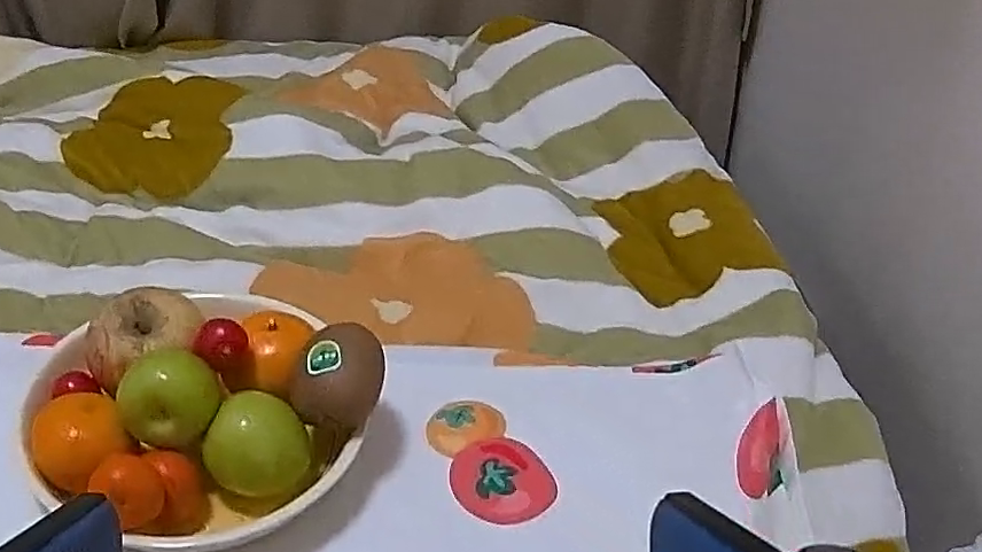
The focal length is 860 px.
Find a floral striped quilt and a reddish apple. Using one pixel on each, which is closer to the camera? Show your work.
Floral striped quilt: at (193, 168), depth ≈ 104.3 cm
Reddish apple: at (135, 333), depth ≈ 46.4 cm
Compare the depths: 46.4 < 104.3
Closer to the camera: reddish apple
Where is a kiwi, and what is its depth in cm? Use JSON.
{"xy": [338, 373], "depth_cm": 43.2}
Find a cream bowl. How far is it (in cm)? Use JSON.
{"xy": [297, 513], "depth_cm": 40.3}
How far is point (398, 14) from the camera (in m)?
1.458
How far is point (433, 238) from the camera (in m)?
0.937
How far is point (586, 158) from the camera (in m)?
1.110
